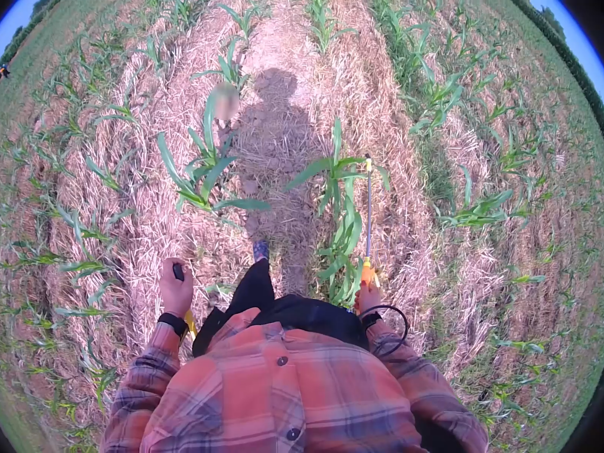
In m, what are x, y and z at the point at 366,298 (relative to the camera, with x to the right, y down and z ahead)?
(0.172, 0.187, 0.572)

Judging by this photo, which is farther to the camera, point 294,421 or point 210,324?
point 210,324

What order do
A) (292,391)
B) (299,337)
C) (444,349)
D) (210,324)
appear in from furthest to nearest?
(444,349), (210,324), (299,337), (292,391)

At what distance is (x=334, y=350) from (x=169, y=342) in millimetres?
299

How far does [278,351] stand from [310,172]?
1.153 meters

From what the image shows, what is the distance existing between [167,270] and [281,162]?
3.224 ft

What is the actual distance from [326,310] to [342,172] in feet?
2.765

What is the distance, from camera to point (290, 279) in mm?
1204

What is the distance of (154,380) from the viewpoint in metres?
0.255

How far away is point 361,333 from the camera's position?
0.384m

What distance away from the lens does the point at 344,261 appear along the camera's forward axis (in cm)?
102.6

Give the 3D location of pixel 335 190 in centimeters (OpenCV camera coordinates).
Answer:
(16.6, -17.8, 112.9)

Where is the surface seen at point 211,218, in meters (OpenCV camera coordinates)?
(-0.519, -0.047, 1.271)

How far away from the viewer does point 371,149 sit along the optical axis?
1359 millimetres

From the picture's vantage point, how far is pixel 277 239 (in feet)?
4.030

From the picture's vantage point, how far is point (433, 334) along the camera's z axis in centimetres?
121.7

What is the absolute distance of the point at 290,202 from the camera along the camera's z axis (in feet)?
4.179

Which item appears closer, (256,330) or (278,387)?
(278,387)

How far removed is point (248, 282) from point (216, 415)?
0.703m

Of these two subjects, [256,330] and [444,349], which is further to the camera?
[444,349]

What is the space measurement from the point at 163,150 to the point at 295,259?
843mm

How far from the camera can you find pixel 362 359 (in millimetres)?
240

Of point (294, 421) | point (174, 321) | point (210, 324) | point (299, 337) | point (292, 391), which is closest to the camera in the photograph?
point (294, 421)
